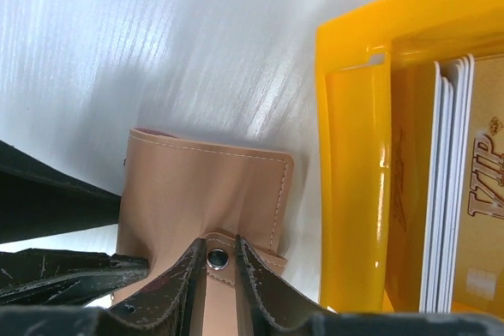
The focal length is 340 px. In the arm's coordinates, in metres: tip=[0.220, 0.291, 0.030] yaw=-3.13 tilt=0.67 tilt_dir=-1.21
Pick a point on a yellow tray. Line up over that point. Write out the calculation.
Yellow tray: at (407, 28)
Going straight down, the gripper lands at: (223, 241)
Error right in the picture ≈ 0.058 m
Error up in the picture ≈ 0.077 m
Picture right, in the arm's axes = (cos(yaw), sin(yaw)) = (cos(-3.13), sin(-3.13)) = (-1.000, -0.012)
Picture up, in the arm's axes = (-sin(yaw), cos(yaw)) = (0.012, -1.000)
Move = error right × picture right + error up × picture up = 0.058 × (-1.000, -0.012) + 0.077 × (0.012, -1.000) = (-0.057, -0.078) m
Target = tip + move = (0.220, 0.291) + (-0.057, -0.078) = (0.163, 0.213) m
Distance to move = √((-0.057)² + (-0.078)²) = 0.097 m
Already lined up (within 0.02 m)? 0.097 ≥ 0.02, so no
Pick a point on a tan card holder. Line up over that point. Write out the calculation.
Tan card holder: at (189, 189)
Going straight down, the gripper lands at: (223, 241)
Error right in the picture ≈ -0.016 m
Error up in the picture ≈ 0.023 m
Picture right, in the arm's axes = (cos(yaw), sin(yaw)) = (cos(-3.13), sin(-3.13)) = (-1.000, -0.012)
Picture up, in the arm's axes = (-sin(yaw), cos(yaw)) = (0.012, -1.000)
Move = error right × picture right + error up × picture up = -0.016 × (-1.000, -0.012) + 0.023 × (0.012, -1.000) = (0.016, -0.023) m
Target = tip + move = (0.220, 0.291) + (0.016, -0.023) = (0.236, 0.268) m
Distance to move = √(0.016² + (-0.023)²) = 0.028 m
Already lined up (within 0.02 m)? 0.028 ≥ 0.02, so no
